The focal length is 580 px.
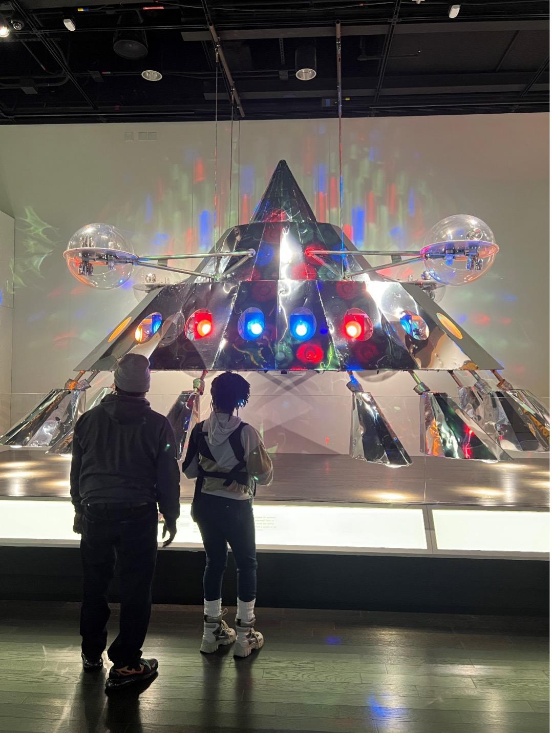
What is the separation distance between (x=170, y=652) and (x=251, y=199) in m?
6.56

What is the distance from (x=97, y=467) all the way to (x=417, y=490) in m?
1.95

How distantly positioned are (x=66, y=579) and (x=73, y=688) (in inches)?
37.7

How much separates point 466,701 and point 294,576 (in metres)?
1.13

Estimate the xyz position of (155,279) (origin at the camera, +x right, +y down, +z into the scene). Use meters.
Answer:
(-1.20, -0.87, 5.76)

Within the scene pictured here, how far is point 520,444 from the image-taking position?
285cm

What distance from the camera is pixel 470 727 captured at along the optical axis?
2.23 meters

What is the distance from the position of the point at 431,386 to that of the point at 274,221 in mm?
5049

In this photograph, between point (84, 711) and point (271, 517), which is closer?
point (84, 711)

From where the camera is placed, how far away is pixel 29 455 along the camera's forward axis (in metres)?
3.95

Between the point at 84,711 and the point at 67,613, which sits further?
the point at 67,613

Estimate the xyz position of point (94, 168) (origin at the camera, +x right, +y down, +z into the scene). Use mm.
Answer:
(-2637, -2876, 8406)

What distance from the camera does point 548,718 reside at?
2268 mm

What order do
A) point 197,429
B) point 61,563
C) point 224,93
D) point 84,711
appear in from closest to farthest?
point 84,711 < point 197,429 < point 61,563 < point 224,93

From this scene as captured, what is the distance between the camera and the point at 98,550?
2.56m

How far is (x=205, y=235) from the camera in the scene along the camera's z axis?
8.23m

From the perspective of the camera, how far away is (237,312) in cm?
292

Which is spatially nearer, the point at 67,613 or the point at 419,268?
the point at 67,613

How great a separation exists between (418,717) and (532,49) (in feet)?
24.1

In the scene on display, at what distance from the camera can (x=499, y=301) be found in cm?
796

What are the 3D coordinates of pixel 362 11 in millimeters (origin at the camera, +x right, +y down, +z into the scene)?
(869, -3572, 5812)

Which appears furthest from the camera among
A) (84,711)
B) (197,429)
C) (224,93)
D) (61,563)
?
(224,93)

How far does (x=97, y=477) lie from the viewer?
8.33 ft
